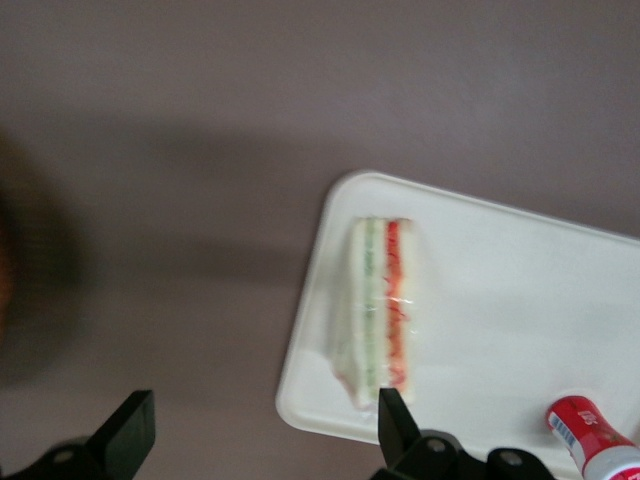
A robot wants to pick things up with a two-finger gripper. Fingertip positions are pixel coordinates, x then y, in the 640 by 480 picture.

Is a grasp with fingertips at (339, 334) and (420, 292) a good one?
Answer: No

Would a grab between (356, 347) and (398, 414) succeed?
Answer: No

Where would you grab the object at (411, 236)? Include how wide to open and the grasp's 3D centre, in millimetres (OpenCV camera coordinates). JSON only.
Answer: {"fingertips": [[326, 317], [430, 326]], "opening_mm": 80, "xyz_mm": [42, 58, 295]}

